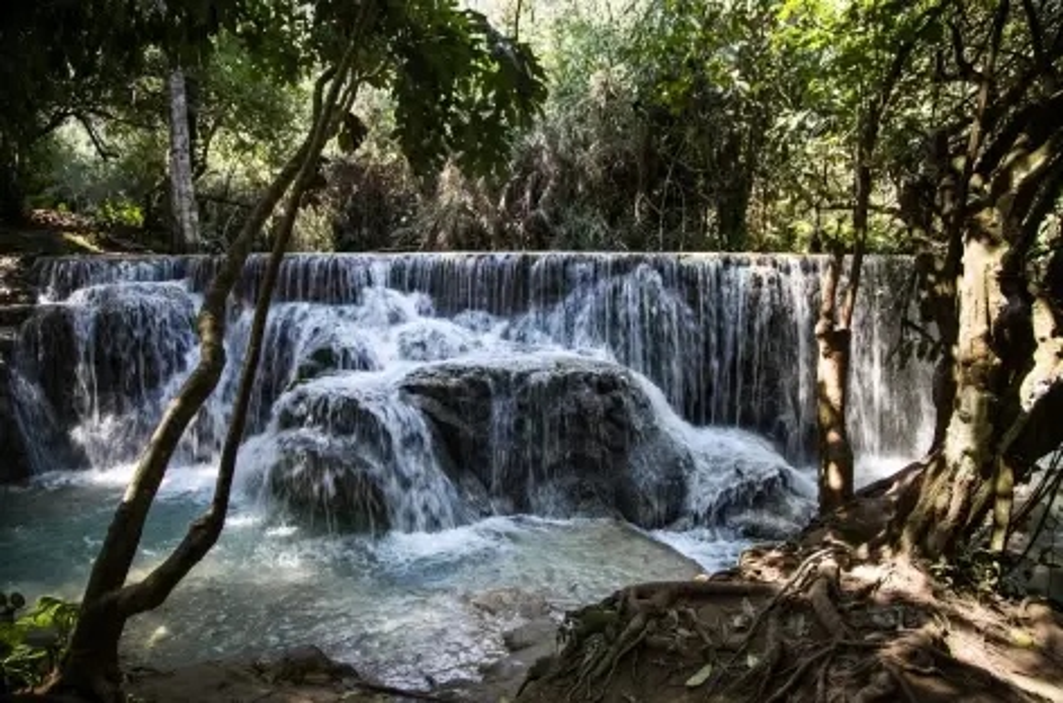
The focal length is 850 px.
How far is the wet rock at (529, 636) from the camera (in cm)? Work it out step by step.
Edge pixels: (503, 643), (557, 625)
Real span ≈ 34.4 cm
Apparent span = sqrt((557 - 503)^2 + (643 - 625)^2) = 57 px
Depth = focal length * real span / apparent span = 850 * 34.4 / 57 = 513.0 cm
